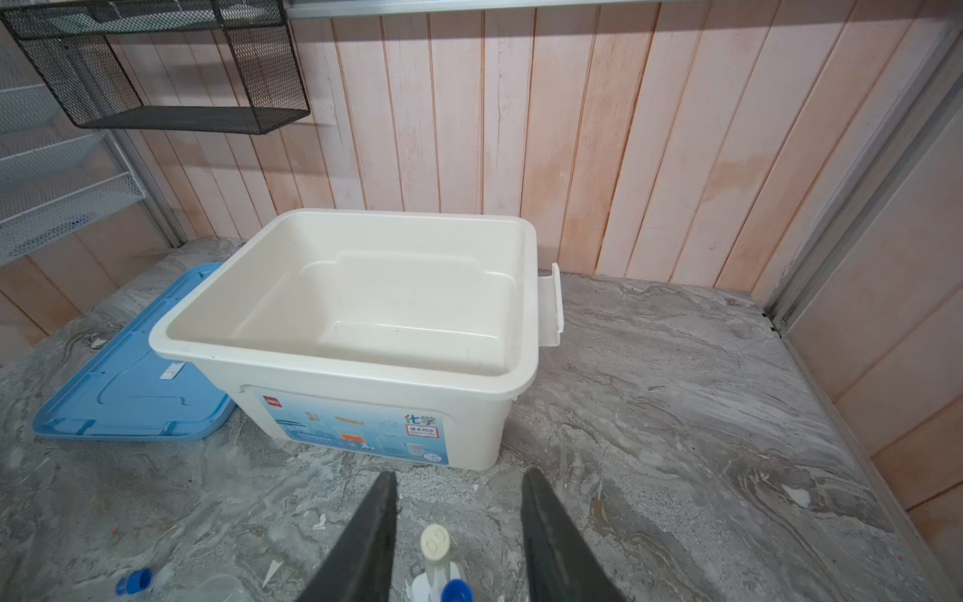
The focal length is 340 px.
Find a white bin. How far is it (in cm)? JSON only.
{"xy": [369, 327], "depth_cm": 51.5}
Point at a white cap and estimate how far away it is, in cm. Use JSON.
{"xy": [436, 540], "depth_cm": 17.3}
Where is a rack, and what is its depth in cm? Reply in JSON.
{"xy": [61, 32], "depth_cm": 42.1}
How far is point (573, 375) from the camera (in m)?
0.441
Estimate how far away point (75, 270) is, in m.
0.627
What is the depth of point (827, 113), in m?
0.402
